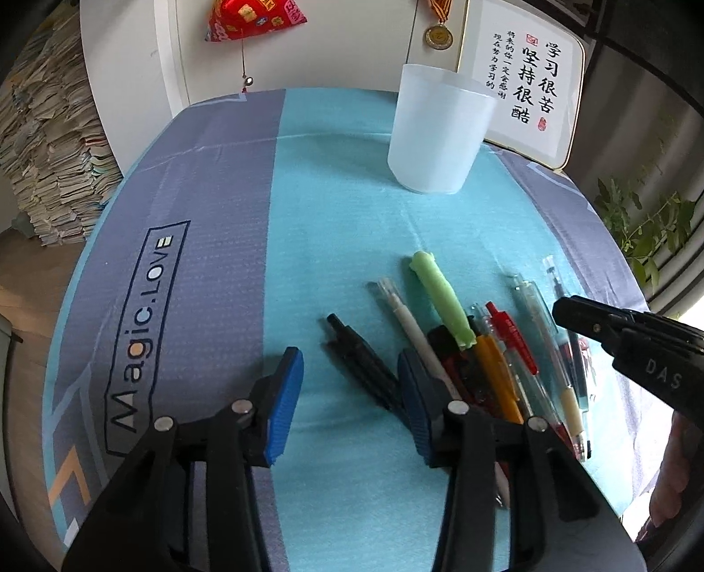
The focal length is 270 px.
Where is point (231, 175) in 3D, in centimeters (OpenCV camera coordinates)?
(-10.2, -9.3, 20.1)

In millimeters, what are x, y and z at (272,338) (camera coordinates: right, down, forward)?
(-40, 26, 133)

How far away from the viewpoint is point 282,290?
148 millimetres

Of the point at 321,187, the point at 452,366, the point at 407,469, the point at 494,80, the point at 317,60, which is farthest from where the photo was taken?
the point at 317,60

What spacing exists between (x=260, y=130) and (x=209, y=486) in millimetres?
303

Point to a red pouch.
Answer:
[250, 15]

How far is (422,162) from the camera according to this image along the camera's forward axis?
0.185 metres

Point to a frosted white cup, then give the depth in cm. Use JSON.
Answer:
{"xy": [436, 134], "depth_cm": 16.1}

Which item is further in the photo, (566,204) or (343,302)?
(566,204)

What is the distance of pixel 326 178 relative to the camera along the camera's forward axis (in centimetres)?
20.6

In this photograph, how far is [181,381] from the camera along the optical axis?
0.113 metres

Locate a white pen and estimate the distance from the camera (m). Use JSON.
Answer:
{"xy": [414, 333], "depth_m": 0.135}

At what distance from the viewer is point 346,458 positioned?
10.4cm

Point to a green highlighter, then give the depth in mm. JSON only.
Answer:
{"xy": [441, 298], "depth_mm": 139}

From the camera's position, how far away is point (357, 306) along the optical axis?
148 mm

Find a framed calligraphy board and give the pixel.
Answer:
(525, 80)

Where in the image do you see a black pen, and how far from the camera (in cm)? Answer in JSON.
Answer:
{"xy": [362, 356], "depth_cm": 12.8}

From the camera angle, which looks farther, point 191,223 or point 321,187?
point 321,187

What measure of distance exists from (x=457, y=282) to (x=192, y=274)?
0.165m

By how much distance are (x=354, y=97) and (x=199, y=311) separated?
354mm

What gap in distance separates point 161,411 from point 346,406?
0.095 meters

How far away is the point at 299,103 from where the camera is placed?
0.977ft

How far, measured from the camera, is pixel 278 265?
0.157 m
